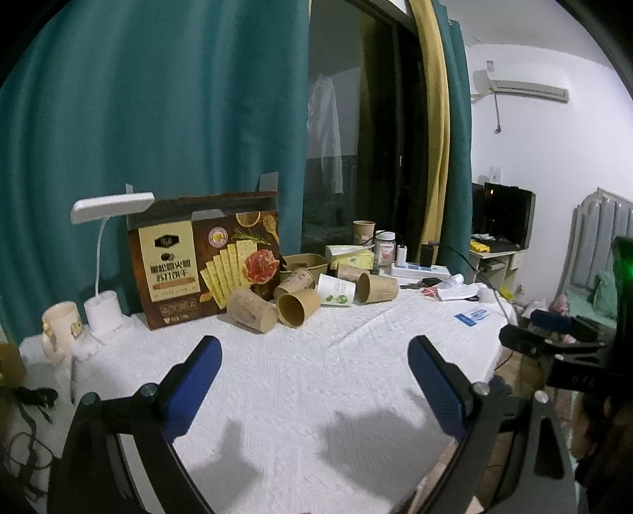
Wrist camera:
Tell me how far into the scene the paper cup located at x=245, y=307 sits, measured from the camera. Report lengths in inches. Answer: 17.6in
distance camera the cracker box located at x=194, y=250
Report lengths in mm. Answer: 443mm
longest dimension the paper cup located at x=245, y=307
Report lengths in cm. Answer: 10.2cm
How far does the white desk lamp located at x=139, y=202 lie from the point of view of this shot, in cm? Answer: 31.1cm
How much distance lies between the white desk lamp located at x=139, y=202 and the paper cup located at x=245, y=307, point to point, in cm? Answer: 27.4cm
